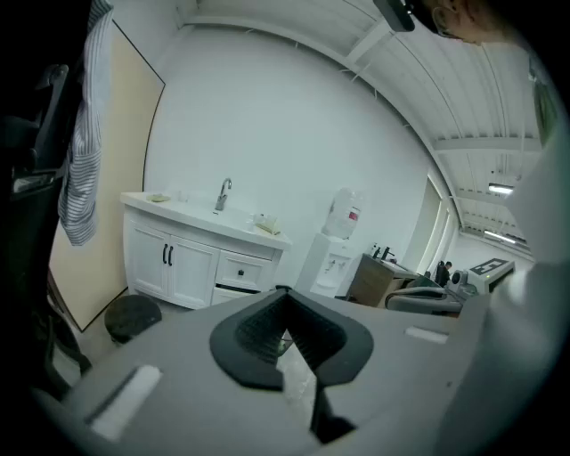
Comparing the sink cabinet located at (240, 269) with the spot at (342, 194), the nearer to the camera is the sink cabinet located at (240, 269).
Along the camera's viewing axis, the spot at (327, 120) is 105.2 cm out.
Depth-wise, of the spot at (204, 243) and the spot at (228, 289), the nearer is the spot at (204, 243).
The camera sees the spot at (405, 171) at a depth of 142.0 cm.
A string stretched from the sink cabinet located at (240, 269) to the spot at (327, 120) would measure 145.1 cm.
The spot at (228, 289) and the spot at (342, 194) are 115.4 cm apart.
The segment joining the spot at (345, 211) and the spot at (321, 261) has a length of 47.3 cm.
